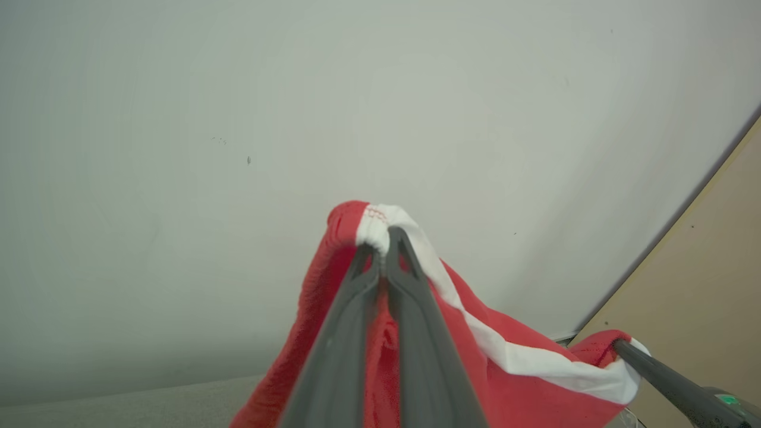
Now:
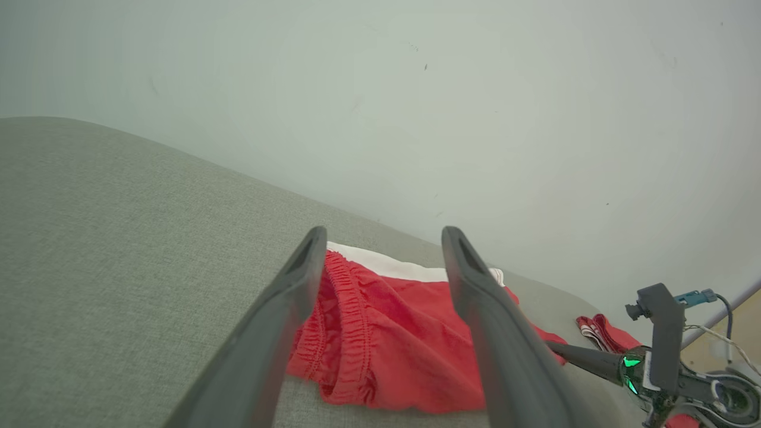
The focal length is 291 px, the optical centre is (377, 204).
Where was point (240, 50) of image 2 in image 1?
out of view
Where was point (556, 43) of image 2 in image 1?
[461, 111]
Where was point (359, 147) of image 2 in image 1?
[225, 286]
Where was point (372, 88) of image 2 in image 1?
[217, 218]
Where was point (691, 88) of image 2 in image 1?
[614, 123]
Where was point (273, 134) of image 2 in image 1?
[85, 305]
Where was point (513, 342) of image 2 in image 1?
on the gripper
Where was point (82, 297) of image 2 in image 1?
out of view
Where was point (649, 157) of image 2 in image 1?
[575, 199]
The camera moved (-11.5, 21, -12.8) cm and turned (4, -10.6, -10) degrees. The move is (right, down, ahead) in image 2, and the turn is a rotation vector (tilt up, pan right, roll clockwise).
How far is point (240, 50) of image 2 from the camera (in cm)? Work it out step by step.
Match in image 1: out of view, so can't triangulate
Depth by eye ≈ 44.2 cm
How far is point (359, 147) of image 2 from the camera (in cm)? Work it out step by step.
Match in image 1: (225, 286)
Lens distortion: small
With the camera's turn undone = (225, 286) rotated by (-4, 10.6, 10) degrees = (273, 279)
Disparity in y = 279 − 147 = 132 px
Pixels from centre = 279 − 204 = 75 px
Depth = (focal length × move down − pixels from centre × move ahead) ÷ disparity = (291 × 21 − 75 × (-12.8)) ÷ 132 = (6111 − (-960)) ÷ 132 = 7071 ÷ 132 = 53.6 cm
